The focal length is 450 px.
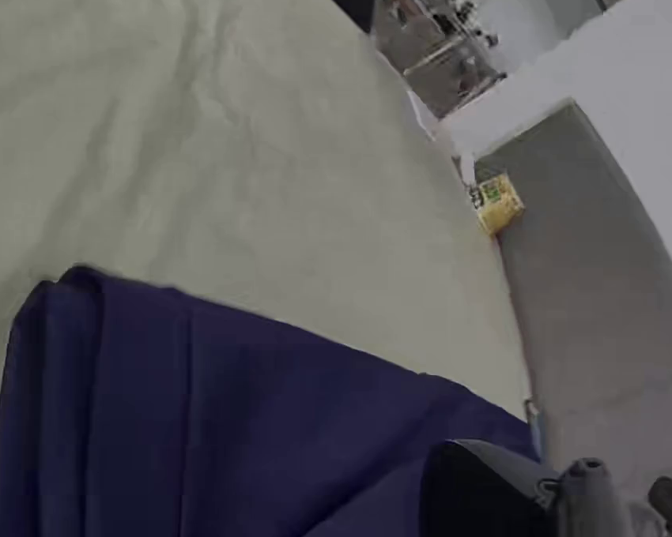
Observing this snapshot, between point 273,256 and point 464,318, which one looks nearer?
point 273,256

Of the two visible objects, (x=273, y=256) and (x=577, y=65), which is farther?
(x=577, y=65)

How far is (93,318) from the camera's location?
0.185 meters

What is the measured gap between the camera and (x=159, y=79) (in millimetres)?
311

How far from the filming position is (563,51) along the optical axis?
4.856 feet

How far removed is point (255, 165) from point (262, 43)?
0.233m

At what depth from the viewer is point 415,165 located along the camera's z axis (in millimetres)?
841

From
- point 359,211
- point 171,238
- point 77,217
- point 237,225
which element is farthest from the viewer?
point 359,211

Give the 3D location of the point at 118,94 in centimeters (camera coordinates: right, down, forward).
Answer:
(-14.5, -12.2, 26.8)

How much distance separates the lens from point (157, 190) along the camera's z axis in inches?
10.45

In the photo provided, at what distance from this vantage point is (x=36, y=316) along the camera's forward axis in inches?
6.49

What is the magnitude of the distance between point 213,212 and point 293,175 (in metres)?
0.137

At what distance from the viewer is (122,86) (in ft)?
0.898

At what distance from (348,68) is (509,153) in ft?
2.202

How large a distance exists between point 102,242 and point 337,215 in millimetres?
283

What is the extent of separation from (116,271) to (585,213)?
1.070 meters

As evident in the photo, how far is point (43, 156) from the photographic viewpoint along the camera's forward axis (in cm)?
20.1

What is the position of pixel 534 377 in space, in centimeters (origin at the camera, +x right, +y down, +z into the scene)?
(42.8, 22.5, 90.2)

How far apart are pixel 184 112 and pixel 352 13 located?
115.5 cm

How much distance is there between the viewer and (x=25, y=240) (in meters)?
0.177

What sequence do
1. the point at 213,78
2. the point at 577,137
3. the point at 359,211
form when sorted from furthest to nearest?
the point at 577,137, the point at 359,211, the point at 213,78

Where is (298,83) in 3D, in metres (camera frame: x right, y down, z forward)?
(-0.039, -0.234, 0.542)

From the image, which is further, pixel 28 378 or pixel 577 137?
pixel 577 137
